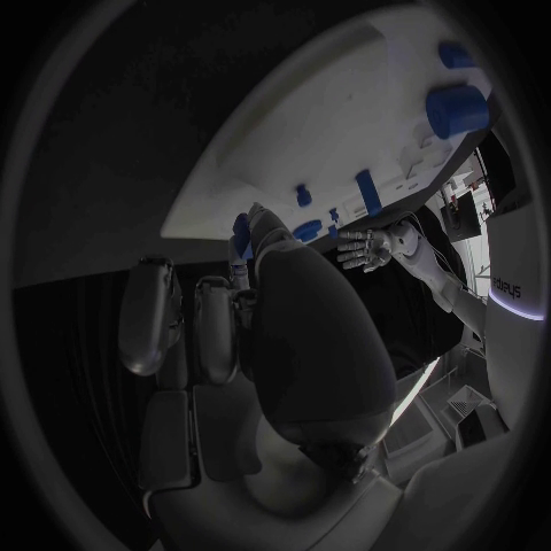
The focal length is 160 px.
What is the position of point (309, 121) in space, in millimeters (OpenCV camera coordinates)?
(22, -73, 73)

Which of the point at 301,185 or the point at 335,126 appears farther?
the point at 301,185

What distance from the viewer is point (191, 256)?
0.835 feet

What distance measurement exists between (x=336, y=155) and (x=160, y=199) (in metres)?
0.158

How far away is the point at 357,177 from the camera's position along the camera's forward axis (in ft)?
0.463

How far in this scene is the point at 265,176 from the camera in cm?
11.1

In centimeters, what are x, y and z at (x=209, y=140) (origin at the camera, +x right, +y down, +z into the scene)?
(-4.3, -7.4, 8.6)

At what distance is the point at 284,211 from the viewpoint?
21.3cm

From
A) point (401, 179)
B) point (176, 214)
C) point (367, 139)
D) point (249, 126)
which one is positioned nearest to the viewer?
point (249, 126)

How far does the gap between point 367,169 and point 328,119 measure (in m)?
0.095

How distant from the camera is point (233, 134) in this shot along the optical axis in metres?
0.081

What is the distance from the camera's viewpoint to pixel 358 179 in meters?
0.141

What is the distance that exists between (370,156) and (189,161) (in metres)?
0.161

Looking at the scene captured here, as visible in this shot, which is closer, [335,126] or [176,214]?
[335,126]

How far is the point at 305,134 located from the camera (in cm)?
8.3

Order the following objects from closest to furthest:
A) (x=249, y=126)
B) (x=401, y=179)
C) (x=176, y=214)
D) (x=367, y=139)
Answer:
(x=249, y=126) → (x=367, y=139) → (x=176, y=214) → (x=401, y=179)

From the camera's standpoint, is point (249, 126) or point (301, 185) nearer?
point (249, 126)

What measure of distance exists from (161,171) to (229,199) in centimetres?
7.1

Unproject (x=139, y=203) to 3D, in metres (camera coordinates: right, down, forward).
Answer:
(-0.119, -0.051, 0.103)

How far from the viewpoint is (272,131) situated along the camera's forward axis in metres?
0.075

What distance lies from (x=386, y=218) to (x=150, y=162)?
0.676 meters

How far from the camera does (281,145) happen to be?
0.284 ft

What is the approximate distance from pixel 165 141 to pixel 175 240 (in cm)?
13.4
